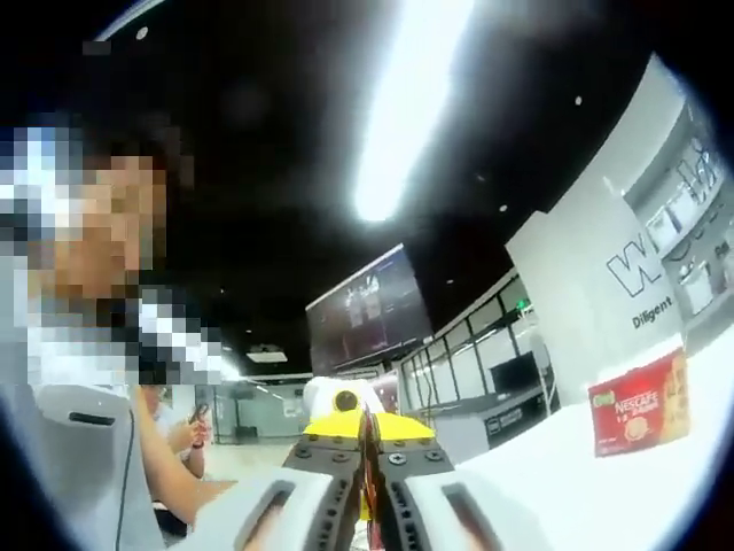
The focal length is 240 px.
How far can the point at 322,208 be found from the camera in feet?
6.754

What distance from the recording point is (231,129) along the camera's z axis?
1227mm

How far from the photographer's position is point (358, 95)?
120.4 centimetres

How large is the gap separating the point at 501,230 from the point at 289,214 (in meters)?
2.389

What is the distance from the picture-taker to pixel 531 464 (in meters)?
0.403

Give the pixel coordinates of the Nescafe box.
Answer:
[637,402]

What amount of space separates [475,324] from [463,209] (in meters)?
2.876

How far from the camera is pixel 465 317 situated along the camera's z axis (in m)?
4.674

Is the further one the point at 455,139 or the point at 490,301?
the point at 490,301

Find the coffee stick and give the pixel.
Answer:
[367,459]

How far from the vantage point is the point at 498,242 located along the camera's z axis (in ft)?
9.100

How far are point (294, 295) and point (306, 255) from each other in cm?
80.8

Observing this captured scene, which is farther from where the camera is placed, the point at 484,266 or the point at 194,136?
the point at 484,266

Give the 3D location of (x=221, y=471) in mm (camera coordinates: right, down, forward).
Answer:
(-2203, 2612, 2444)

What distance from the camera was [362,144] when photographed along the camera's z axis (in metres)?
1.565

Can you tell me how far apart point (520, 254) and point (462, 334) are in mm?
2596

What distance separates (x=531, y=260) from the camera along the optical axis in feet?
7.922

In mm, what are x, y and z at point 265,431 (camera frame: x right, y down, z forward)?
(-2253, 2922, 4398)

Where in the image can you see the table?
(552,481)

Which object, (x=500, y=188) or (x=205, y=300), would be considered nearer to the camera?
(x=500, y=188)
